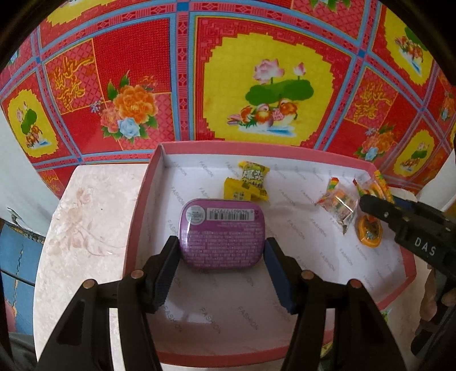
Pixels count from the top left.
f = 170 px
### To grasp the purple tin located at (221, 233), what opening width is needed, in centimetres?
About 5.8 cm.

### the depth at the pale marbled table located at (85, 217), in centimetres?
About 13.3 cm.

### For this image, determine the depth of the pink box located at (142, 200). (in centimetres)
About 12.3 cm.

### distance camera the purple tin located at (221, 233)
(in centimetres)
About 11.0 cm.

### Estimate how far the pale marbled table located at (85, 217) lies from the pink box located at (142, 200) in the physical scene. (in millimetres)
About 77 mm.

